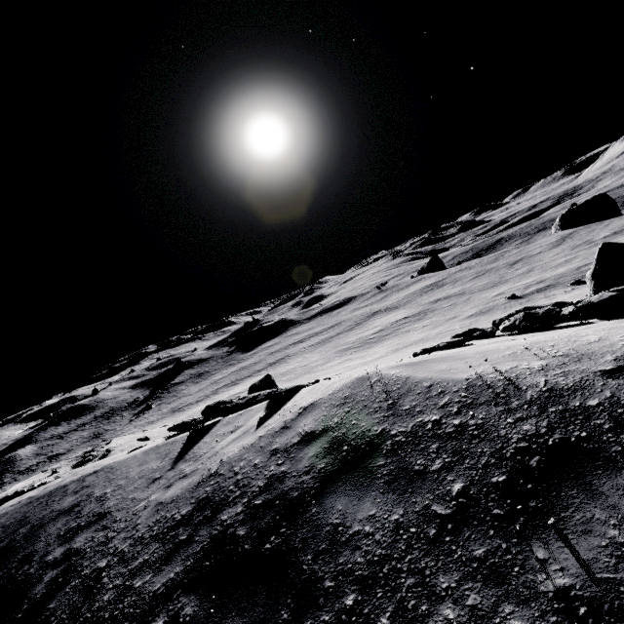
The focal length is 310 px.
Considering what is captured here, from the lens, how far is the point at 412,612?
228 centimetres

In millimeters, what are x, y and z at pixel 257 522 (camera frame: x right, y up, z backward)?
(-691, -2682, -3982)

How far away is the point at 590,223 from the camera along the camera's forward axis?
238 ft

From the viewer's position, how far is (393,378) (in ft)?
17.4

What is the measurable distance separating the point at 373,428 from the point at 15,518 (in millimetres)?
13425

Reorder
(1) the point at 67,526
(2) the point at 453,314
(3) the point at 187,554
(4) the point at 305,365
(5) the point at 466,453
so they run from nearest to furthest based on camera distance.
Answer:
(5) the point at 466,453
(3) the point at 187,554
(1) the point at 67,526
(2) the point at 453,314
(4) the point at 305,365

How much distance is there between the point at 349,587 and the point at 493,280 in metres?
64.2

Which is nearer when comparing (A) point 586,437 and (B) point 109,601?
(A) point 586,437

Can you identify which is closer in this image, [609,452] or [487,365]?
[609,452]

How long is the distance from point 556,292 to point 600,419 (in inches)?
1538

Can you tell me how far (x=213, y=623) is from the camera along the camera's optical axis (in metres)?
3.06

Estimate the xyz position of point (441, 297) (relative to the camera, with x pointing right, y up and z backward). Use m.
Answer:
(25.76, 2.82, -62.22)

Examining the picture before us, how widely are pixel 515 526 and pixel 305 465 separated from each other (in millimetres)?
2713

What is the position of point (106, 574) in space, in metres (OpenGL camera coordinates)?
(-3.19, -4.08, -4.85)

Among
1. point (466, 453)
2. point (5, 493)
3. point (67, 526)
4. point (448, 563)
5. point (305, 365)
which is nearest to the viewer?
point (448, 563)

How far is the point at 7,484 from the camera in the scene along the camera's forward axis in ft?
221

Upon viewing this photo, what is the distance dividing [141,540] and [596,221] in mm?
101162

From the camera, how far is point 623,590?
1.83 m

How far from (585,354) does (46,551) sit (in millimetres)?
11019

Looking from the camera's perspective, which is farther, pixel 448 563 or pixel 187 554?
pixel 187 554

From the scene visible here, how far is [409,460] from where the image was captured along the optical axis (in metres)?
3.55

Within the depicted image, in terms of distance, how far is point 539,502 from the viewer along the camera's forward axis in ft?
8.10

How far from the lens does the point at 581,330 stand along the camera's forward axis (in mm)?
4906
